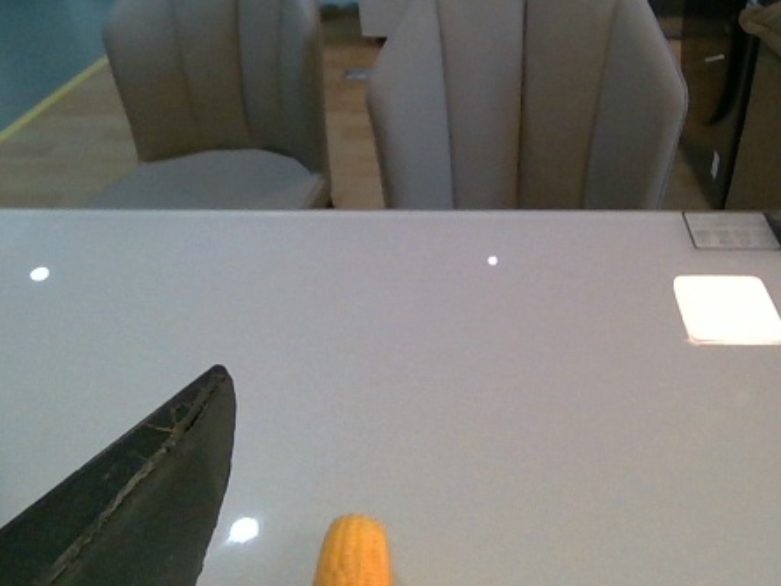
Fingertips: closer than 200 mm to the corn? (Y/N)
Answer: N
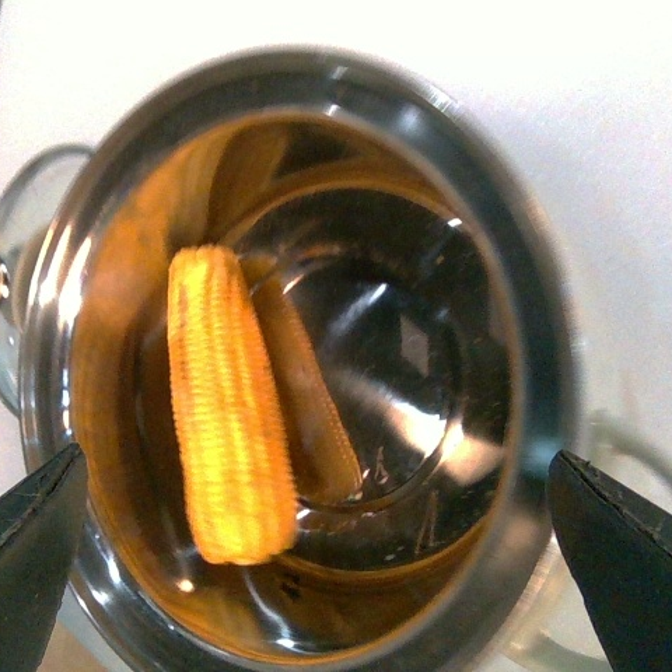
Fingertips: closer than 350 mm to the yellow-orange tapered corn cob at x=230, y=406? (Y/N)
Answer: Y
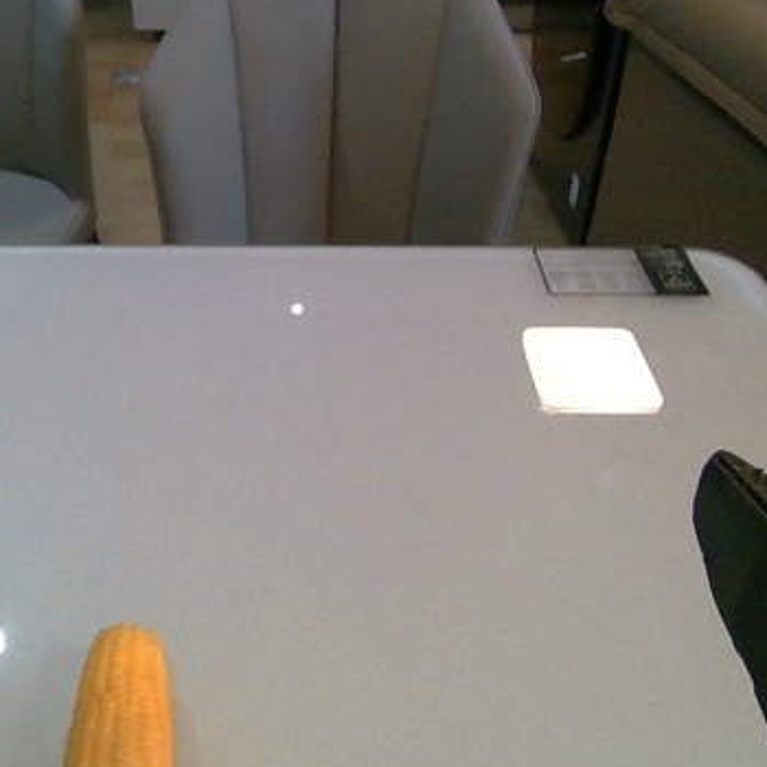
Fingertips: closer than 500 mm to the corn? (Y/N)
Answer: Y
